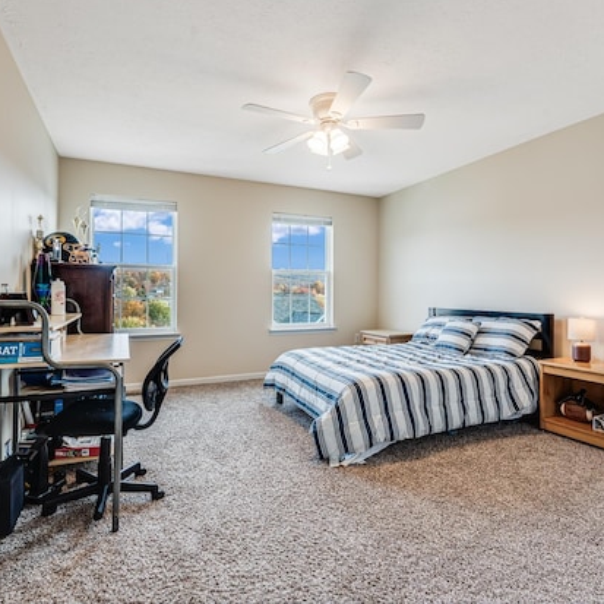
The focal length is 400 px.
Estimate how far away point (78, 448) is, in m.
2.524
